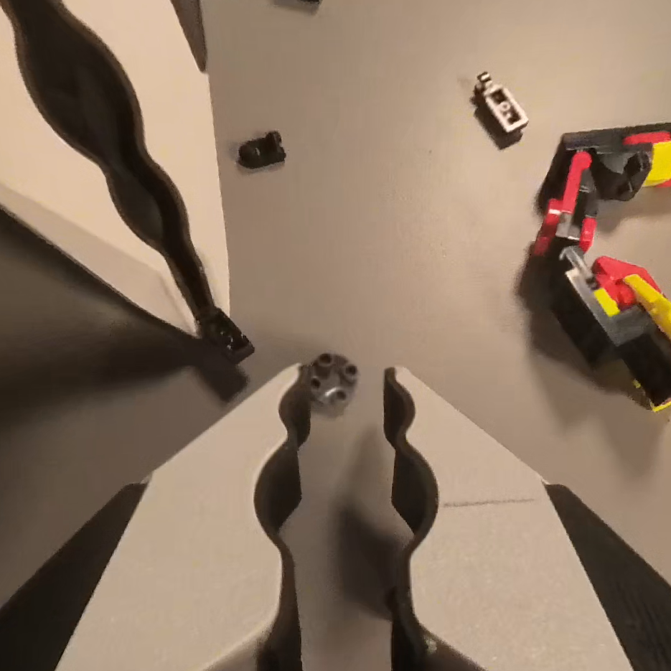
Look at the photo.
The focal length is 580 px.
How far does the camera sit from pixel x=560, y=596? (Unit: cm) 7.1 centimeters.
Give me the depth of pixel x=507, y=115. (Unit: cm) 19.6 centimeters.
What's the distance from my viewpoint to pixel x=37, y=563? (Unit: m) 0.155 meters.
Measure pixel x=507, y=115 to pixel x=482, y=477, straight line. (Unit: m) 0.141 meters.
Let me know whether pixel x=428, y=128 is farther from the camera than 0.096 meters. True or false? True.
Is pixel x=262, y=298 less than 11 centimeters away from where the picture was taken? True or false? False.
